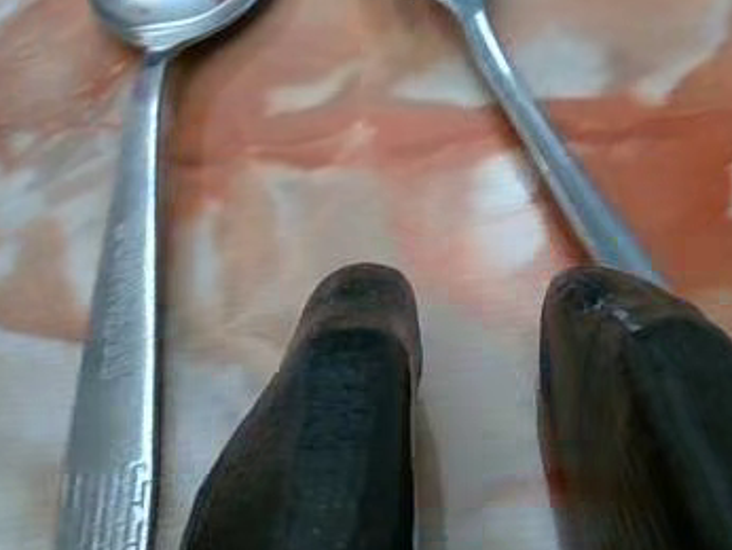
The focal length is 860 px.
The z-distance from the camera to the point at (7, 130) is 6.1 inches.
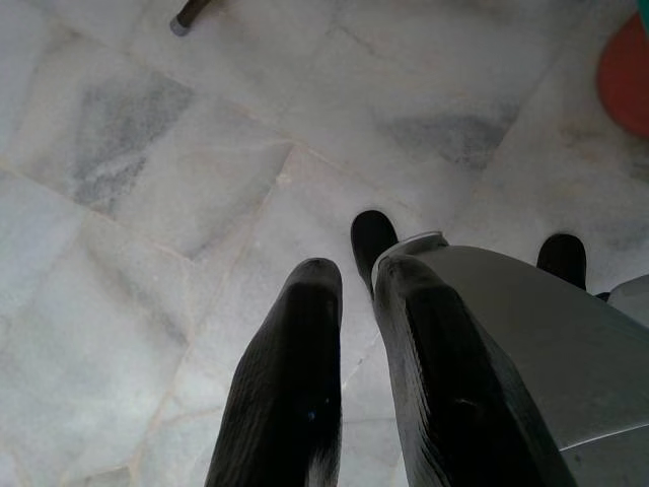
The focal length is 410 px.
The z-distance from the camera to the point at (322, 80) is 25.7 inches.
